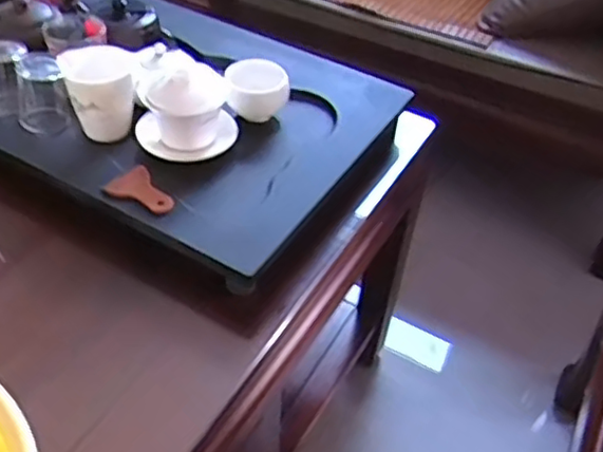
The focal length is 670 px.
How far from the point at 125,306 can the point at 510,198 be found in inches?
45.03

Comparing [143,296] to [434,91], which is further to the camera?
[434,91]

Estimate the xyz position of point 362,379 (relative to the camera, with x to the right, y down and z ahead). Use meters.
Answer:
(0.110, 0.275, 1.197)

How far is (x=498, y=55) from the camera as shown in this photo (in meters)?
1.255

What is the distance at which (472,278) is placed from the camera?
4.335 feet

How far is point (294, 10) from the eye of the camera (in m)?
1.285

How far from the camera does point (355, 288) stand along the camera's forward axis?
112.6cm

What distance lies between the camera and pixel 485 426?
3.517 ft

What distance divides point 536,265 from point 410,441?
463 millimetres

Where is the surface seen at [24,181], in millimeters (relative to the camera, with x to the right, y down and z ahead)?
(-303, -49, 730)

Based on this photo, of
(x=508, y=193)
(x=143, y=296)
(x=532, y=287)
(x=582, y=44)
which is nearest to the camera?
(x=143, y=296)

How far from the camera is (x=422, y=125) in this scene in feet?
2.920

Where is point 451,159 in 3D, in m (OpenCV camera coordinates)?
(0.358, -0.158, 1.596)

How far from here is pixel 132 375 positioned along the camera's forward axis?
712 mm

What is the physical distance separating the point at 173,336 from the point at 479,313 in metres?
0.827

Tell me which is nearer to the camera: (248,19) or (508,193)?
(248,19)

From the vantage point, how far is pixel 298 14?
50.75 inches

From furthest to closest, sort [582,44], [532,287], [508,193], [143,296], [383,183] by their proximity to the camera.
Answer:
[508,193] → [532,287] → [582,44] → [383,183] → [143,296]

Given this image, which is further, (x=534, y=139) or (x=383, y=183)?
(x=534, y=139)

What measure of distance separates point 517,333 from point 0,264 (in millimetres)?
979

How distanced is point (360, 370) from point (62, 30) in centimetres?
73.5

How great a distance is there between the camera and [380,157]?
0.889m

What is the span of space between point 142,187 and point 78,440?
274 mm
